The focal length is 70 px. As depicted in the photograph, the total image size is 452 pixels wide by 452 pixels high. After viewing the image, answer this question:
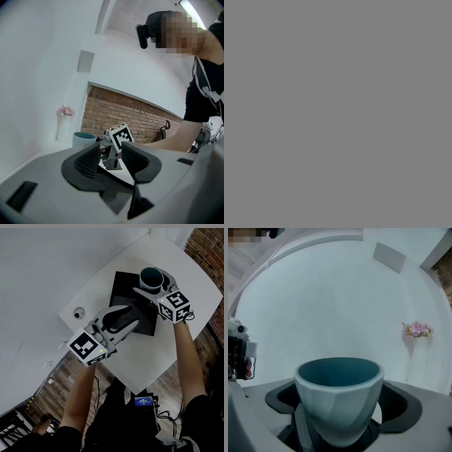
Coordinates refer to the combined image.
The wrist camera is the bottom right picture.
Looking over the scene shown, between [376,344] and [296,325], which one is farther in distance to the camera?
[296,325]

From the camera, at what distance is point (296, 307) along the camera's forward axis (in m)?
0.355

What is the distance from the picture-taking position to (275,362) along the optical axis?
1.159 feet

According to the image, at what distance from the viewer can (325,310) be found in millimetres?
338

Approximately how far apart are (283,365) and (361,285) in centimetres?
63.3

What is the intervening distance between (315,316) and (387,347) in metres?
0.376

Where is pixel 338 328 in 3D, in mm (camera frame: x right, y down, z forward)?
(-5, -54, 329)

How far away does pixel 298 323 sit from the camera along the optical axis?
349mm

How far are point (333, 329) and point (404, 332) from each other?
0.330 meters

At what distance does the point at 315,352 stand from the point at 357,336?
20.9 centimetres

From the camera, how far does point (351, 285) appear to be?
0.333 meters

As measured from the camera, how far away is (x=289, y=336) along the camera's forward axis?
35.1cm

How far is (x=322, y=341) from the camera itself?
33.3cm

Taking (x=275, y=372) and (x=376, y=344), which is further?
(x=275, y=372)

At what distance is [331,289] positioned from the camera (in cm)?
34.1

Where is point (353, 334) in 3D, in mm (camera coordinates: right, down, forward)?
(61, -25, 322)
